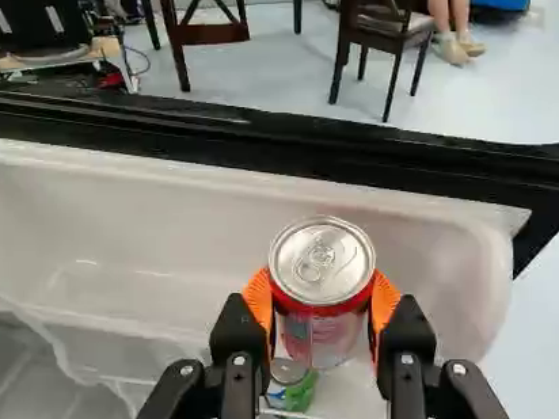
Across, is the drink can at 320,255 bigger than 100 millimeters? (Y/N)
N.
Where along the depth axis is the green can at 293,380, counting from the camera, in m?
~0.333 meters.
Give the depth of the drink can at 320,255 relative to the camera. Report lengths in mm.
~165 millimeters.
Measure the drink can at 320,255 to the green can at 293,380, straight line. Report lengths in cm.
~22.3 centimeters.
